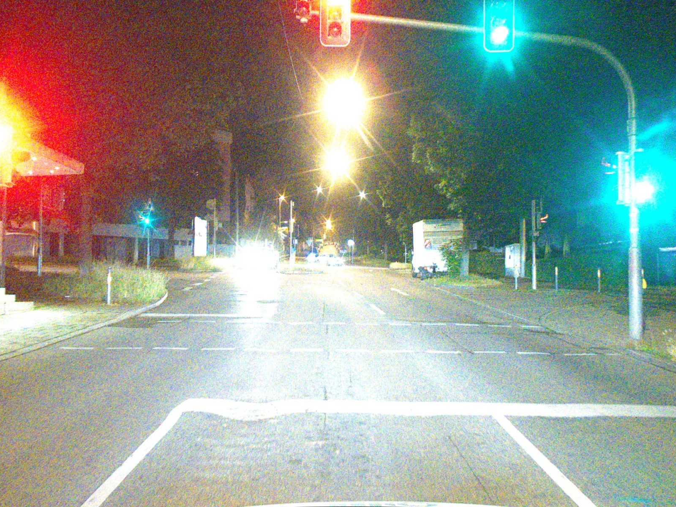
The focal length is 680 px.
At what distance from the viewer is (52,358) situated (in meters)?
9.54

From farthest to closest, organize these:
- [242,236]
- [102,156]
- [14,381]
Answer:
[242,236]
[102,156]
[14,381]

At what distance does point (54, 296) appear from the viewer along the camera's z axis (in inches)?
757

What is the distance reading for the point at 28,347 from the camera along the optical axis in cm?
1040

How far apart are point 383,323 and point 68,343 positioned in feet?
20.7

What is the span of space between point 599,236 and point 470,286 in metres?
22.5

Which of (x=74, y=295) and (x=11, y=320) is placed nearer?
(x=11, y=320)

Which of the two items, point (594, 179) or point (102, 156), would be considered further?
point (594, 179)

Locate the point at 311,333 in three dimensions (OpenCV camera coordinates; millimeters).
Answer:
(-482, 1397, 12524)

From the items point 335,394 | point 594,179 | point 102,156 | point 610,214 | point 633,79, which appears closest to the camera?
point 335,394

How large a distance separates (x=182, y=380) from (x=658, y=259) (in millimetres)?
37120

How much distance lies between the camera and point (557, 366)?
9.14m

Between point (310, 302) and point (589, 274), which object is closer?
point (310, 302)

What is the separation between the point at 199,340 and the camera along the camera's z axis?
37.7ft

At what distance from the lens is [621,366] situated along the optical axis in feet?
30.2

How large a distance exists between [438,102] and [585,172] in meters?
23.1

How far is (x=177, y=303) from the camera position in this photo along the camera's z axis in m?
18.7

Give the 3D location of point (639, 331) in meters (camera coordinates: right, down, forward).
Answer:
(5.30, 1.30, 11.92)

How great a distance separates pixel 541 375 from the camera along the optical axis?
840 cm

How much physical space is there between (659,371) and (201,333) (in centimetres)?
747

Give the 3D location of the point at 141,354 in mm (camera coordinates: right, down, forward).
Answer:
(-2804, 1376, 9808)

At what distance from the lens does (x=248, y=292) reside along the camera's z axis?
23846mm

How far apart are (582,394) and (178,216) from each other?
1835 inches
